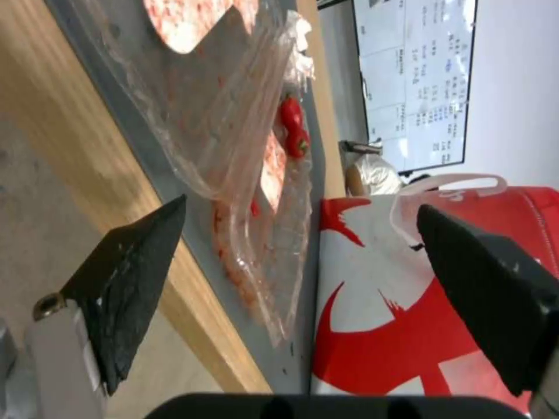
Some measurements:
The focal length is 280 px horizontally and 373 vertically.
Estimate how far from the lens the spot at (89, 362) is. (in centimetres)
roughly 6.5 centimetres

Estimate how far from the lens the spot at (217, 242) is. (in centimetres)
roughly 17.3 centimetres

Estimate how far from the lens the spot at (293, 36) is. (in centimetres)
roughly 29.1 centimetres

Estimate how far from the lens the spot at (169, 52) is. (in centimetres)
roughly 14.4 centimetres

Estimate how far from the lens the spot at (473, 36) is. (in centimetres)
roughly 234.1 centimetres

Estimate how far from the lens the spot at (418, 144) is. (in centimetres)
roughly 298.9 centimetres

